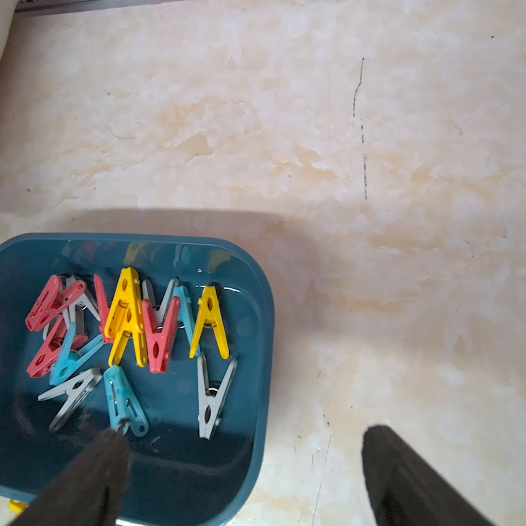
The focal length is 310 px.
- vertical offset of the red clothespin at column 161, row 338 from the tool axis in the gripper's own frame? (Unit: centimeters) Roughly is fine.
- 6 cm down
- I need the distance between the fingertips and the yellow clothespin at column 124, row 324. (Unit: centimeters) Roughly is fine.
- 19 cm
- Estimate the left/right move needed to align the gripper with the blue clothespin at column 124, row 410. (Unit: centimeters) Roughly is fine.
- 9 cm to the left
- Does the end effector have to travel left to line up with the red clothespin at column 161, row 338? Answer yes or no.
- yes
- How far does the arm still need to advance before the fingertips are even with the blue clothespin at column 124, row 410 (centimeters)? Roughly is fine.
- 11 cm
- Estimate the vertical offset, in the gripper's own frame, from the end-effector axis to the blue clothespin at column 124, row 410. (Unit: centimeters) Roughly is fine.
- 10 cm down
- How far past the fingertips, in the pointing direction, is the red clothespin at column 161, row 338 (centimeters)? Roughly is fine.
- 13 cm
